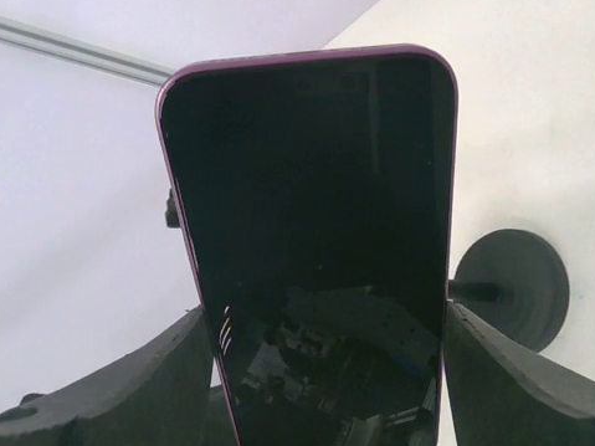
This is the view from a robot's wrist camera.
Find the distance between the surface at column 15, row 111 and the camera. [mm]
814 mm
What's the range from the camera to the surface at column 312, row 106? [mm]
115 mm
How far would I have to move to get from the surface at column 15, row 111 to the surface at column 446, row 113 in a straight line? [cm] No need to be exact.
86 cm
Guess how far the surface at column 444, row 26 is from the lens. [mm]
541 mm
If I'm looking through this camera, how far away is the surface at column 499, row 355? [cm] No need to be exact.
9 cm
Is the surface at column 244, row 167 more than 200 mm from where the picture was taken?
no
